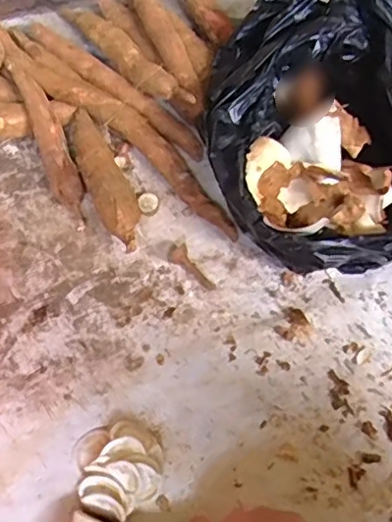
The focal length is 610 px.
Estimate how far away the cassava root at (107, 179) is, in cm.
58.3
